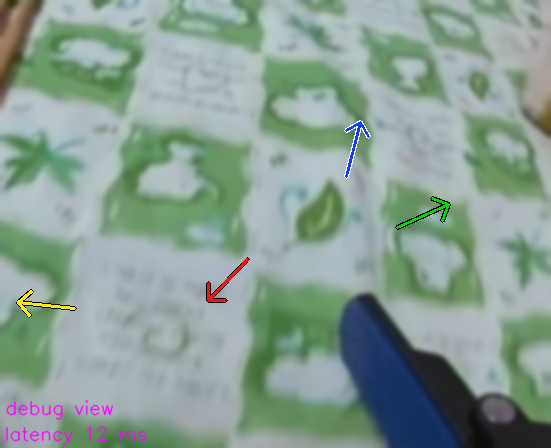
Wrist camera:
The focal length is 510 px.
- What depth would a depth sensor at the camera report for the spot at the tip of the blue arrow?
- 7.7 in.
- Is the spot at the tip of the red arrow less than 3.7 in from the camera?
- No.
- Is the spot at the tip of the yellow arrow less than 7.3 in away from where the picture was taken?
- Yes.
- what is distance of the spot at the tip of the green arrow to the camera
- 7.4 in.
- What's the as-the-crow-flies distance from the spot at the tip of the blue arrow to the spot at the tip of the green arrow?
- 1.9 in.
